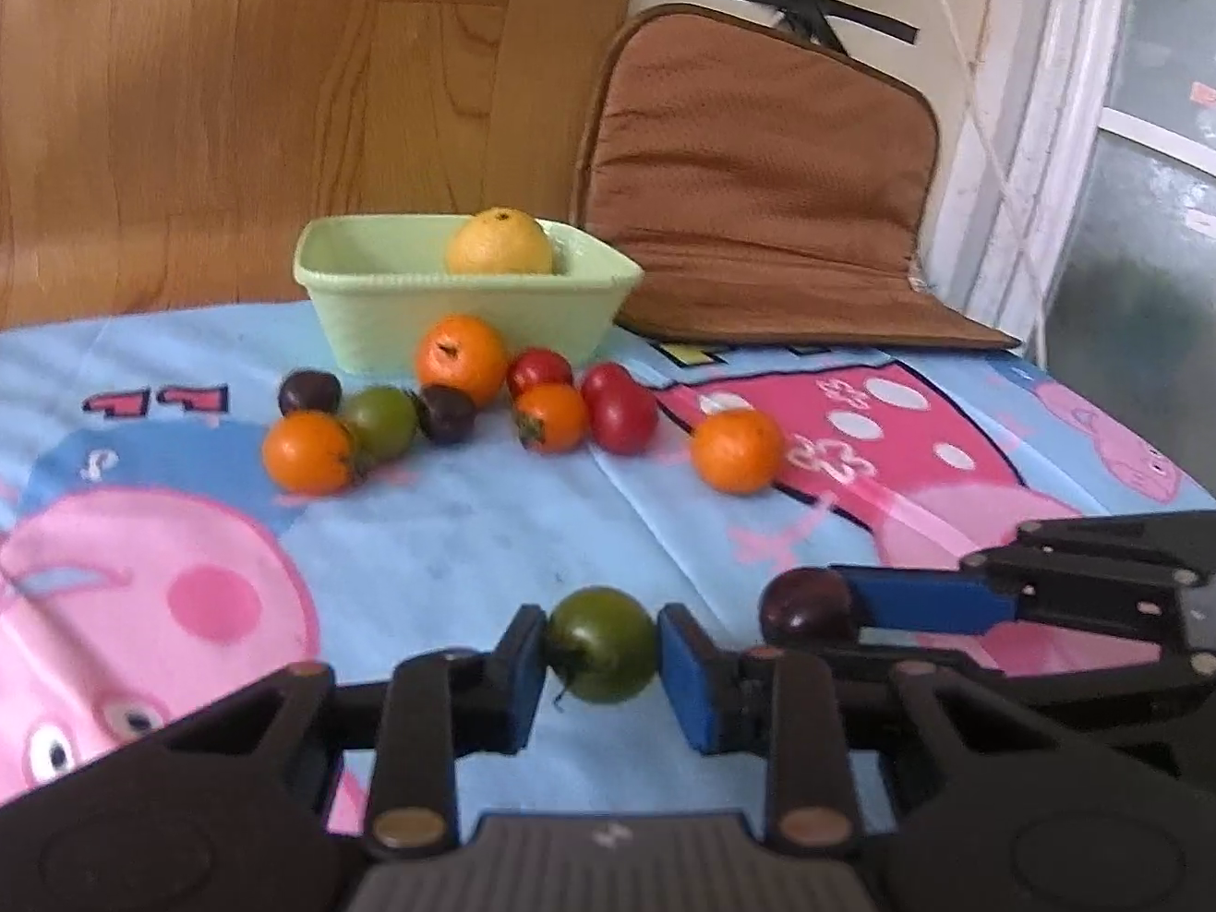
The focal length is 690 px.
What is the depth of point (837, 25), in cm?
48.4
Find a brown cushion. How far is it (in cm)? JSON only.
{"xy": [762, 178], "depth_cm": 52.2}
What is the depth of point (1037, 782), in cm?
5.8
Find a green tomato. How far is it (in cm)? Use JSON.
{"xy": [602, 643], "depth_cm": 14.2}
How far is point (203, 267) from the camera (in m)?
0.39
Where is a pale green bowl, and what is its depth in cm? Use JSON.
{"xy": [374, 288], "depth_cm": 27.5}
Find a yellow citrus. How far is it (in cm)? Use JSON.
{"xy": [499, 243], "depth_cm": 38.3}
